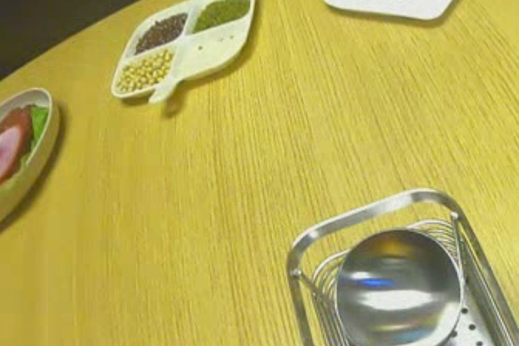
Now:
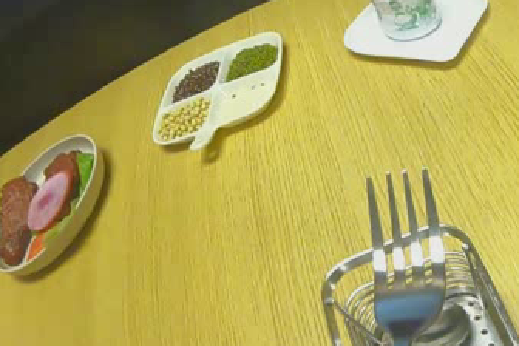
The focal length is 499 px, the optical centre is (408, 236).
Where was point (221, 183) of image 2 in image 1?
[181, 139]
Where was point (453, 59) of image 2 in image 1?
[438, 18]
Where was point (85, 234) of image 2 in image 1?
[35, 192]
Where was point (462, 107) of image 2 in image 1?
[446, 67]
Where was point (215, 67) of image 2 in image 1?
[183, 18]
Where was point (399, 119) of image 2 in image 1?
[376, 77]
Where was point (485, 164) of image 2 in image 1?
[469, 128]
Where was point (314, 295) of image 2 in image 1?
[277, 264]
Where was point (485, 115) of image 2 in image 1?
[470, 76]
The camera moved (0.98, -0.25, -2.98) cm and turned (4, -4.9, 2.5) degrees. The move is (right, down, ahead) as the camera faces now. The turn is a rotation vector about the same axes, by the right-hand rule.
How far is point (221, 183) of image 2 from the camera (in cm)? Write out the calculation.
In image 1: (181, 139)
Lens distortion: too large to triangulate
Depth by eye ~ 45.0 cm
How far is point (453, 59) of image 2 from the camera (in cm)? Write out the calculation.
In image 1: (438, 18)
Lens distortion: too large to triangulate
Depth by eye ~ 44.2 cm
